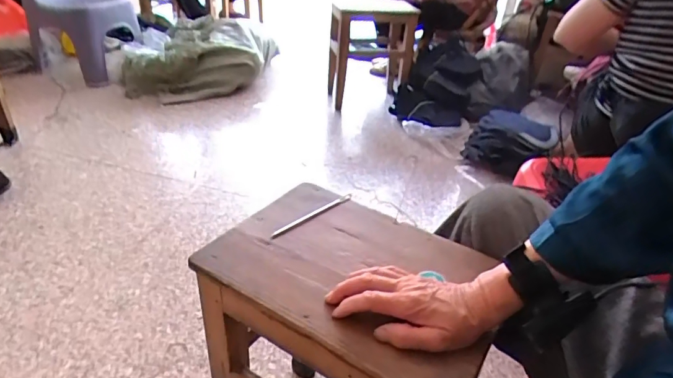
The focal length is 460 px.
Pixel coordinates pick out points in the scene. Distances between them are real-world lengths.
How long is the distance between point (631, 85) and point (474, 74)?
90.7 cm

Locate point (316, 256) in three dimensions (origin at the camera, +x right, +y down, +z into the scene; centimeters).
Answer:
(-2.4, 8.2, 55.5)

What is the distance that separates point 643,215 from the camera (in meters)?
0.391

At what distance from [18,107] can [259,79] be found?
104.9 centimetres

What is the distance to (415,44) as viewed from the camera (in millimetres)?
1943

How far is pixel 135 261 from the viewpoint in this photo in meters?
1.152

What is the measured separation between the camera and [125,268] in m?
1.128

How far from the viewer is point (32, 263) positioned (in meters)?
1.122

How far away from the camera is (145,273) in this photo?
1116mm

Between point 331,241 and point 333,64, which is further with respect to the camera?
point 333,64

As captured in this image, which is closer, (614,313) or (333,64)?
(614,313)

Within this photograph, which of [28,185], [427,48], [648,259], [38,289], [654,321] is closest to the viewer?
[648,259]

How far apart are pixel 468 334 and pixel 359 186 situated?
1.054 m

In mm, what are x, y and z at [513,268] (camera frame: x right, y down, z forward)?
(170, 76, 442)

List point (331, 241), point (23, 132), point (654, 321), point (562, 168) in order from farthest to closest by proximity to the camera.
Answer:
point (23, 132)
point (562, 168)
point (331, 241)
point (654, 321)

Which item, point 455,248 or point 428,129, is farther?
point 428,129

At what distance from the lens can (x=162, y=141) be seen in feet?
6.109

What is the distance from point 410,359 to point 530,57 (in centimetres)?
177.4

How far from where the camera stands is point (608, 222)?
15.95 inches

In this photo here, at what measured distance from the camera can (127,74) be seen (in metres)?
2.582

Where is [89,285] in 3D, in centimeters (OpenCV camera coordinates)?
(-57.3, 22.5, 106.8)

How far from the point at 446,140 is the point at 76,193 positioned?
126.9cm

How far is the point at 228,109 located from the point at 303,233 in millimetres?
1706
